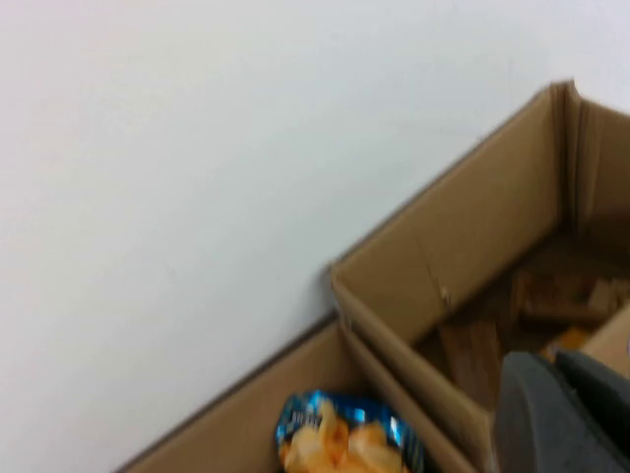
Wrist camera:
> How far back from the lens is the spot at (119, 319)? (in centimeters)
38.9
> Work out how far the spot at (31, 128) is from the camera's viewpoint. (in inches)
12.1
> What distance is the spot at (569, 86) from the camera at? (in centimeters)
52.1
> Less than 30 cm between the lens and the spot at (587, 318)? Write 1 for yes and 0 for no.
0
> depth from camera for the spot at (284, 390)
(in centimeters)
49.2
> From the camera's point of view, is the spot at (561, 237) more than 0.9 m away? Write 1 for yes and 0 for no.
0
